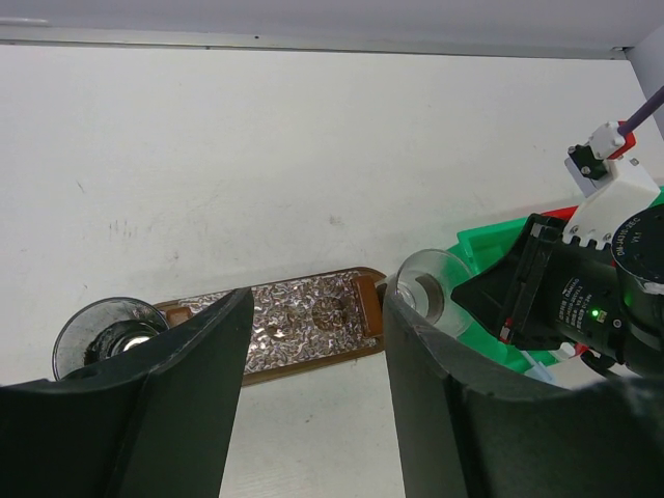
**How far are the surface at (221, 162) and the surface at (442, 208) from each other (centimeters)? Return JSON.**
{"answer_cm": 29.7}

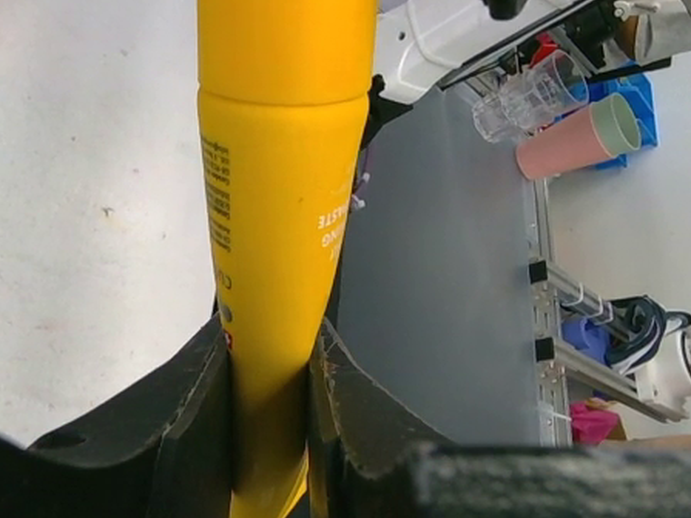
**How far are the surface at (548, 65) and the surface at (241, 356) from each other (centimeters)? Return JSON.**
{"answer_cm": 87.7}

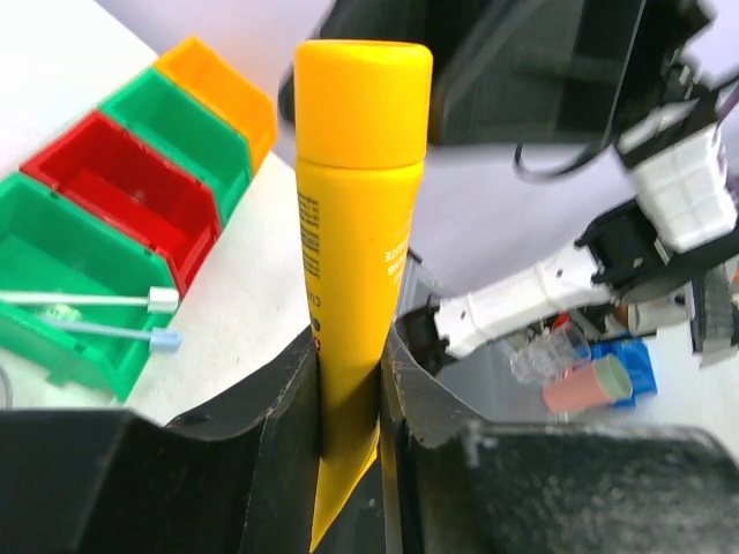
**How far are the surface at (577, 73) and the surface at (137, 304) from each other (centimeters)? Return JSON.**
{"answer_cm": 42.6}

